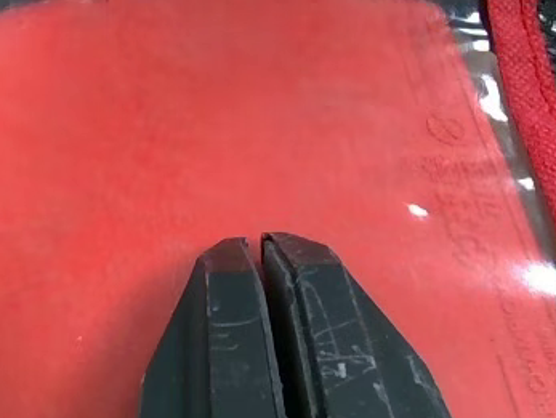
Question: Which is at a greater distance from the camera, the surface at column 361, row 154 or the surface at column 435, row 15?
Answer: The surface at column 435, row 15.

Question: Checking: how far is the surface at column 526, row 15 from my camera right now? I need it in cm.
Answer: 15.4 cm.

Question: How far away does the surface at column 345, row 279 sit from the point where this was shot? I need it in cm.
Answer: 8.1 cm.

